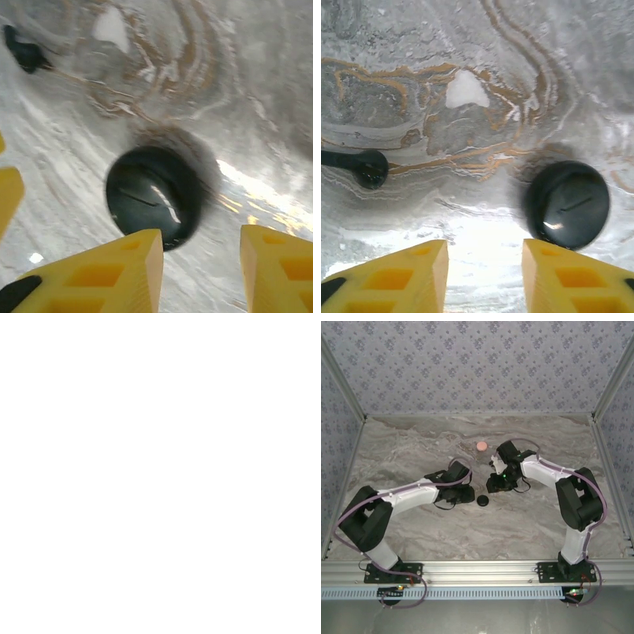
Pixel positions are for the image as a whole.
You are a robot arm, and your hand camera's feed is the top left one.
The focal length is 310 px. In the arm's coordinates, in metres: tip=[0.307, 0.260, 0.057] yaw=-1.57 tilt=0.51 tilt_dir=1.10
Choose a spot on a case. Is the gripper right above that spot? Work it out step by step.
Case: pixel (153, 195)
Going straight down, the gripper lands at: (245, 187)
Gap right in the image ≈ -0.033 m
Gap up in the image ≈ -0.002 m
Image right, in the arm's axes = (cos(yaw), sin(yaw)) = (cos(-1.57), sin(-1.57)) = (0.001, -1.000)
Image up, in the arm's axes = (-sin(yaw), cos(yaw)) = (1.000, 0.001)
Move = gap right · image right + gap up · image up = -0.033 · (0.001, -1.000) + (-0.002) · (1.000, 0.001) = (-0.002, 0.033) m
Goal = tip + move = (0.307, 0.260) + (-0.002, 0.033) = (0.305, 0.293) m
Distance to move = √((-0.002)² + 0.033²) = 0.033 m
Lined up (within 0.02 m)? 0.033 ≥ 0.02, so no
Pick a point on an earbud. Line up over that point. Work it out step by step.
Earbud: pixel (25, 53)
Going straight down, the gripper lands at: (245, 187)
Gap right in the image ≈ -0.116 m
Gap up in the image ≈ 0.056 m
Image right, in the arm's axes = (cos(yaw), sin(yaw)) = (cos(-1.57), sin(-1.57)) = (0.001, -1.000)
Image up, in the arm's axes = (-sin(yaw), cos(yaw)) = (1.000, 0.001)
Move = gap right · image right + gap up · image up = -0.116 · (0.001, -1.000) + 0.056 · (1.000, 0.001) = (0.056, 0.116) m
Goal = tip + move = (0.307, 0.260) + (0.056, 0.116) = (0.363, 0.376) m
Distance to move = √(0.056² + 0.116²) = 0.129 m
Lined up already (within 0.02 m)? 0.129 ≥ 0.02, so no
